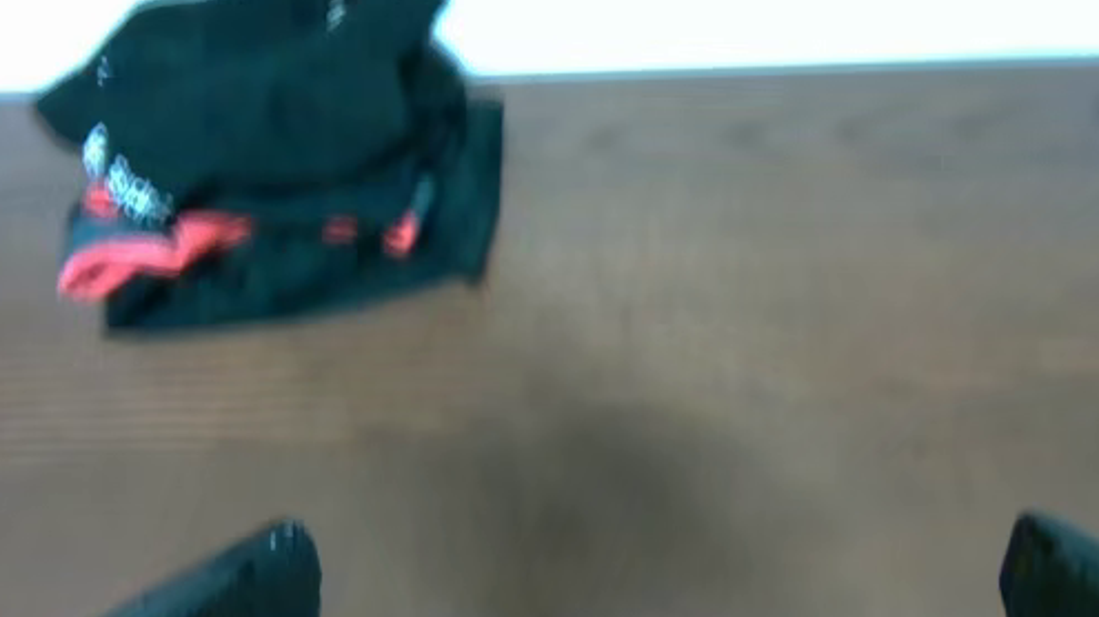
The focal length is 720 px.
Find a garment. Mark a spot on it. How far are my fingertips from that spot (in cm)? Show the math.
Where the fingertips would meet: at (639, 553), depth ≈ 9.5 cm
Garment: at (269, 109), depth ≈ 37.5 cm
Ahead = object depth − fingertip depth = 37.5 − 9.5 = 28.0 cm
Right of the fingertips ≈ -19.6 cm
Down from the fingertips ≈ -13.2 cm
Total distance = √(ahead² + right² + down²) = √(28.0² + (-19.6)² + (-13.2)²) = 36.6 cm
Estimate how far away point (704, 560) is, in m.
0.366
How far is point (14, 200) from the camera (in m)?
0.510
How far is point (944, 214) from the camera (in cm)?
53.5
